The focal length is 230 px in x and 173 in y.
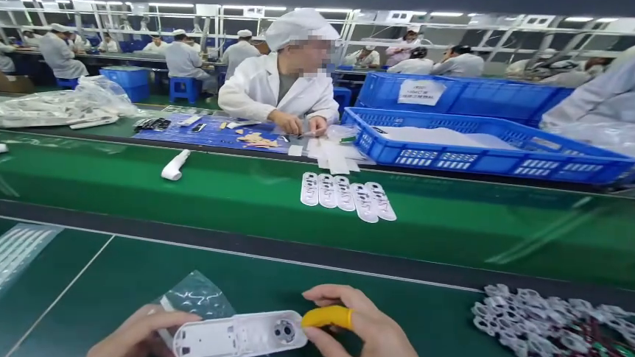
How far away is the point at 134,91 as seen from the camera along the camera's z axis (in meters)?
2.090

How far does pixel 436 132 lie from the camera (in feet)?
3.439

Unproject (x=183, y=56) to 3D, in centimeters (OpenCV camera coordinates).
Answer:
(-155.5, -196.1, 218.8)

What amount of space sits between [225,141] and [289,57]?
1.532 feet

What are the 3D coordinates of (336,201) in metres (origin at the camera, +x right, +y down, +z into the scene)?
(0.032, 0.061, 0.525)

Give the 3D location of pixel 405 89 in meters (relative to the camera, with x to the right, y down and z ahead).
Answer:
(0.581, -0.810, 1.709)

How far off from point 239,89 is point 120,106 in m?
0.480

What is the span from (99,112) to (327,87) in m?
0.951

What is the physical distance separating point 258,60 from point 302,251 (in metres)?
0.878

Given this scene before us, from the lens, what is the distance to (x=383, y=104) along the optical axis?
68.59 inches

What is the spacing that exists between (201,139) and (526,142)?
3.641ft

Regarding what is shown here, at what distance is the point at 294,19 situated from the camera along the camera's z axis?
2.093 feet

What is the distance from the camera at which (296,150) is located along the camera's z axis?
66.1 centimetres

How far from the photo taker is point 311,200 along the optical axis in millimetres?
510

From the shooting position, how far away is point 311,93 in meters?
0.949

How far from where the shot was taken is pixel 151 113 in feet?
2.402

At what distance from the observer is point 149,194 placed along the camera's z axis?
392 mm

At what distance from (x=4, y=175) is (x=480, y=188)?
47.01 inches
